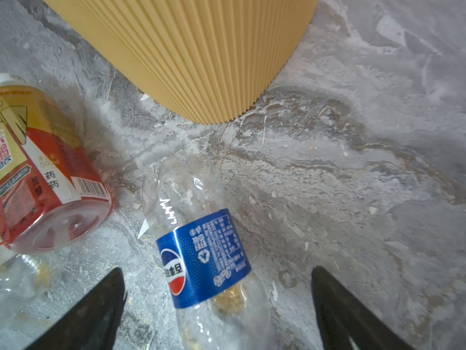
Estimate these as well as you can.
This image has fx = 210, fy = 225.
is the yellow bin near <201, 38> within 200 millimeters of the gripper fingertips, measured straight-line? Write 1 for yes and 0 for no. 1
If the blue label is your reference, is the yellow bin near <201, 38> up or down in this image? up
Where is the bottle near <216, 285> vertically in the frame compared to the yellow bin near <201, 38>, up or down? down
